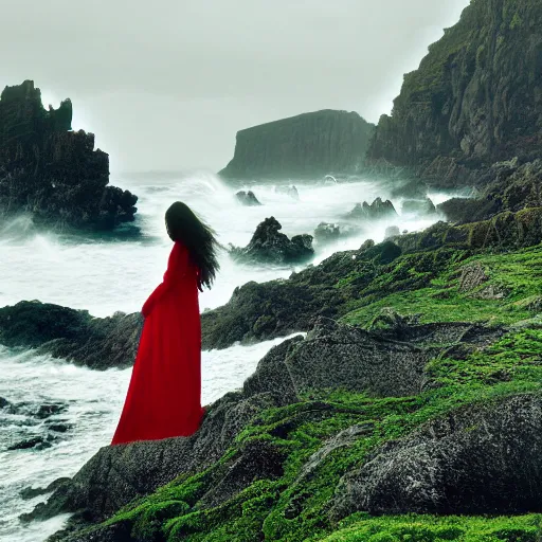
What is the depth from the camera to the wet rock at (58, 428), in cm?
844.5
